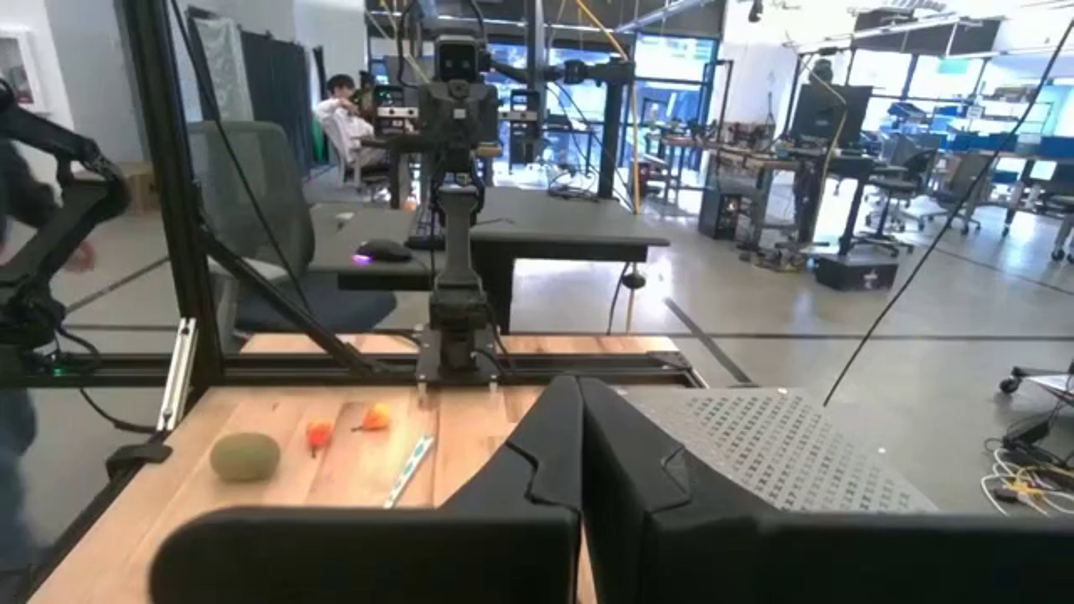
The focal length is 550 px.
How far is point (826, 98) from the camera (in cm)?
419.4
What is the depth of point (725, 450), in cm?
46.0
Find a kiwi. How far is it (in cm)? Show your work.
Location: (244, 460)
Edge pixels: (245, 433), (245, 480)
Size in the image = 480 - 433 = 47 px
Actual size ≈ 5.1 cm
Distance from the camera = focal length * actual size / size in the image = 550 * 5.1 / 47 = 59.7 cm
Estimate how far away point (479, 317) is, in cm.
80.7
